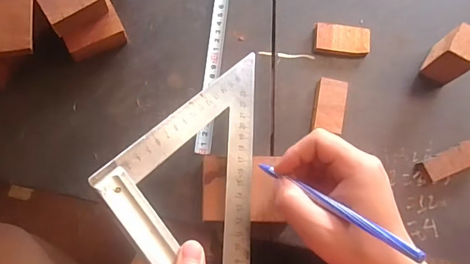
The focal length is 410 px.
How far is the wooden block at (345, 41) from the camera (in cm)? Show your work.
Endpoints: (313, 37), (370, 43)
Actual size ~ 6.0 cm
Size in pixels = sqrt((370 - 313)**2 + (43 - 37)**2) = 57 px
Depth = focal length * actual size / size in pixels = 410 * 6.0 / 57 = 43.2 cm
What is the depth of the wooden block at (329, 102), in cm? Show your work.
Endpoints: (335, 79), (326, 130)
Actual size ~ 5.0 cm
Size in pixels = sqrt((335 - 326)**2 + (130 - 79)**2) = 52 px
Depth = focal length * actual size / size in pixels = 410 * 5.0 / 52 = 39.4 cm
